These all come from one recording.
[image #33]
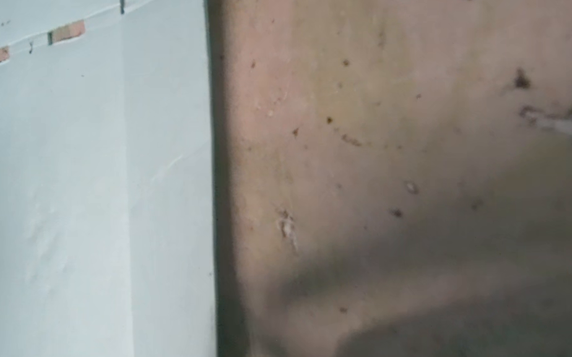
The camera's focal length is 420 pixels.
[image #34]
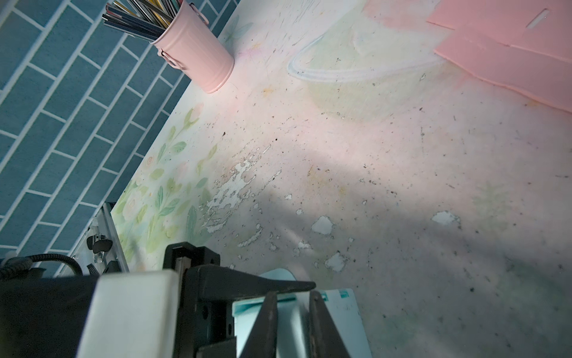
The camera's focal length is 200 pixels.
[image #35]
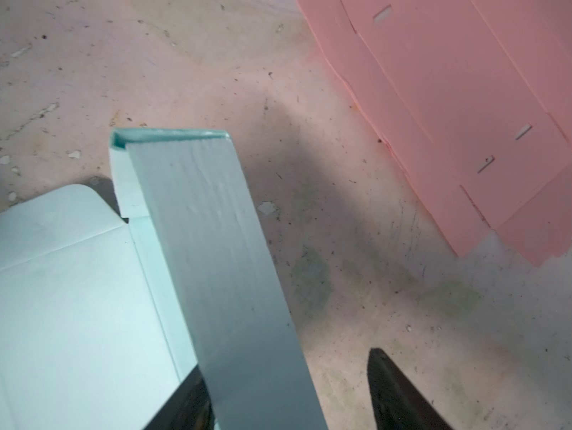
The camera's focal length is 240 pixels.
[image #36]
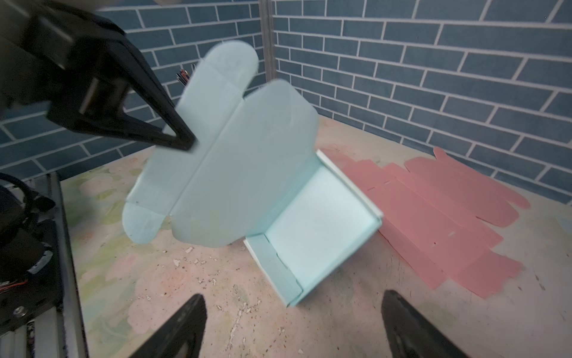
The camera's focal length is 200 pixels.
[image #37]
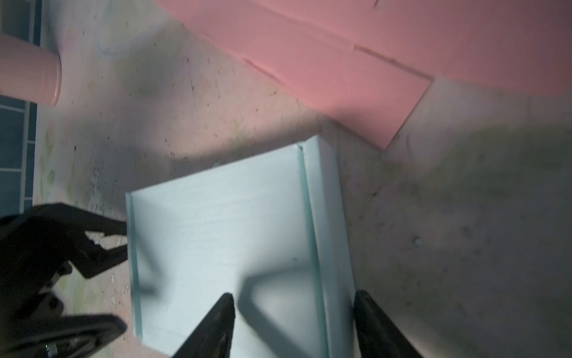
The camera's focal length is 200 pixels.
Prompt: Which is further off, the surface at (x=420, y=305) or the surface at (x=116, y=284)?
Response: the surface at (x=116, y=284)

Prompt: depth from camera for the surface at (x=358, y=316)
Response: 8.6cm

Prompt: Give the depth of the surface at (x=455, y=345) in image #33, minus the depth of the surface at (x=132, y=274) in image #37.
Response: -5.1cm

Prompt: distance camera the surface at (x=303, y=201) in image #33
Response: 10.7cm

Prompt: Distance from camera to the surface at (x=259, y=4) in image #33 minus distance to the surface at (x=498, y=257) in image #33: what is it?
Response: 2.0cm

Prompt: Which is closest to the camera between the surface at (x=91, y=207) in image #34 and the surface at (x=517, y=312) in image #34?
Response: the surface at (x=517, y=312) in image #34

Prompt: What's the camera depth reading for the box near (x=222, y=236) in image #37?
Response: 10.6cm

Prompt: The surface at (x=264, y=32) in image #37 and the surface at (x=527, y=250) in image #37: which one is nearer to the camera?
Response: the surface at (x=527, y=250) in image #37

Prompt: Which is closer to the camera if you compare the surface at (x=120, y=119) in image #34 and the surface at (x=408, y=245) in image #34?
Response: the surface at (x=408, y=245) in image #34

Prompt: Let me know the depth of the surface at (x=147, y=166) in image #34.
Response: 46.4cm

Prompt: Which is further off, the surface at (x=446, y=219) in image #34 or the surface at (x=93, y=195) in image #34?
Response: the surface at (x=93, y=195) in image #34

